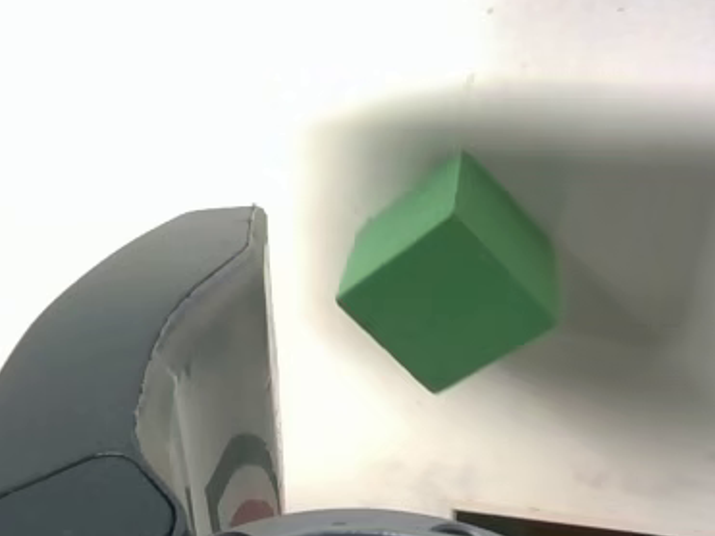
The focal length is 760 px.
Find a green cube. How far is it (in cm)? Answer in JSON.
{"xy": [448, 282], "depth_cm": 18.6}
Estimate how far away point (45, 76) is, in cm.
22.9
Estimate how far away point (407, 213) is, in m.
0.203
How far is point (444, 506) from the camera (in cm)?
28.2
